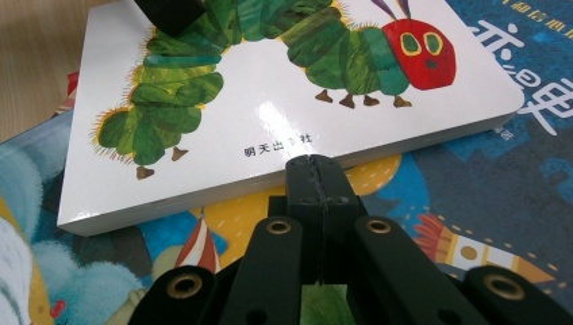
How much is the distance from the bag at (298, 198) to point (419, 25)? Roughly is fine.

I can't see the bag here.

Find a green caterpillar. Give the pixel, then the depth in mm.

(319, 61), 118 millimeters

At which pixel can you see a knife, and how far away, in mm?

I can't answer that: there isn't a knife in the photo.

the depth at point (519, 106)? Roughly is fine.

about 98 millimeters

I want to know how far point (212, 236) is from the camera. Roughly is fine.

about 110 millimeters

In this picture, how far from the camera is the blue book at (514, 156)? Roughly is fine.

about 113 millimeters

